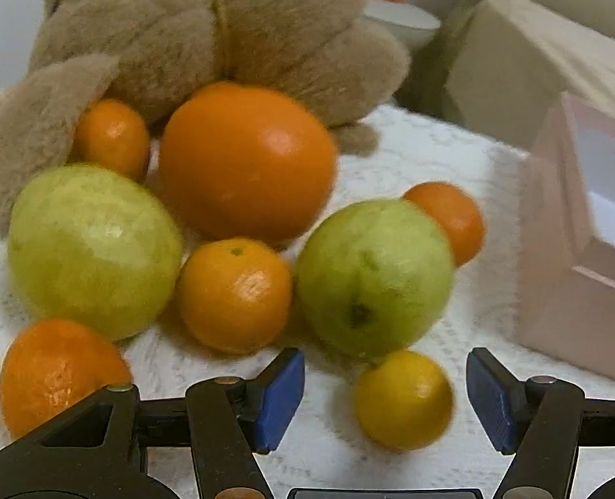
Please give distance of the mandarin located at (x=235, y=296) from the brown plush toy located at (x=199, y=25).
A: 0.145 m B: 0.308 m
A
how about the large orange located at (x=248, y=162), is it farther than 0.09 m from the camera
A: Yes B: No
A
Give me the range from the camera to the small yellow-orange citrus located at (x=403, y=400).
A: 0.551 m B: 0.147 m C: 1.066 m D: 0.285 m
B
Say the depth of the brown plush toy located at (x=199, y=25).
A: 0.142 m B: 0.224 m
B
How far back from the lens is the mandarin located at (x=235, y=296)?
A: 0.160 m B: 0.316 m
A
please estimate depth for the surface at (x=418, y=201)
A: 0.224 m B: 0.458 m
A
